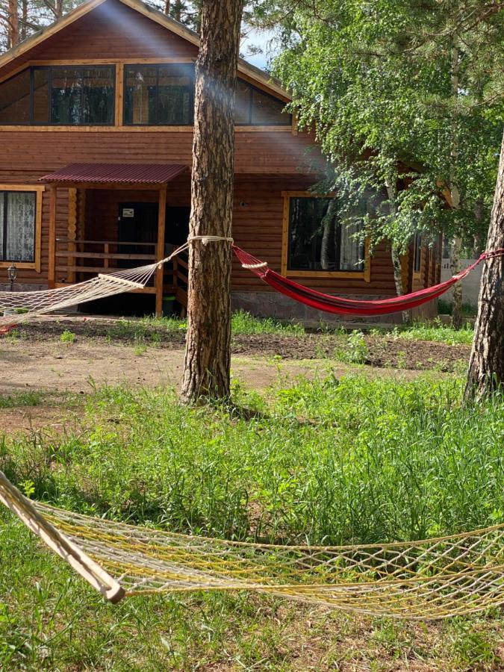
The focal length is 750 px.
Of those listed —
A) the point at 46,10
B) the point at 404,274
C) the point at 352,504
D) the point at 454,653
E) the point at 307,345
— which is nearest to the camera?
the point at 454,653

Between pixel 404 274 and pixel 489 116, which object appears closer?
pixel 489 116

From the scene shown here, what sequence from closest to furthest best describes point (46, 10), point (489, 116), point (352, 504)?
point (352, 504), point (489, 116), point (46, 10)

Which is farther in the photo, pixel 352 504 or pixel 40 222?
pixel 40 222

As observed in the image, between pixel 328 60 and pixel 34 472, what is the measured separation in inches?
453

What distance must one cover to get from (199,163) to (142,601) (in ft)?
11.3

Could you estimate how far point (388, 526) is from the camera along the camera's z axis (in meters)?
3.15

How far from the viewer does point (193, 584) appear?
6.73 feet

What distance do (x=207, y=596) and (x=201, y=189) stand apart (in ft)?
10.8

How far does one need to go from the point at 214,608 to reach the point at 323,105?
1217 cm

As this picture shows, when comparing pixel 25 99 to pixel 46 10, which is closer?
pixel 25 99

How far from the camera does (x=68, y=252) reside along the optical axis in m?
15.0

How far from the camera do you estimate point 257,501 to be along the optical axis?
12.1 ft

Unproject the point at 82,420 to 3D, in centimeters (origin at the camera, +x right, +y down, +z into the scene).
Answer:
(-114, 56, 504)

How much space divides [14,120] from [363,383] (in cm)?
1268

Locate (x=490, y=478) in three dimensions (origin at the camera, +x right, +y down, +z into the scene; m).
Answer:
(1.09, 0.65, 3.45)

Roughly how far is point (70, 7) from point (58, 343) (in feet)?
65.3

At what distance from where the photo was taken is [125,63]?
15617mm

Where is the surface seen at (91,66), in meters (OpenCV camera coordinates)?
(-3.40, -5.71, 15.86)

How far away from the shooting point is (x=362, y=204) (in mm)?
14531

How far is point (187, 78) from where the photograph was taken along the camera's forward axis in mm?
15492

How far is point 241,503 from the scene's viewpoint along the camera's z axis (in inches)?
136

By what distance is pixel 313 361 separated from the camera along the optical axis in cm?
832
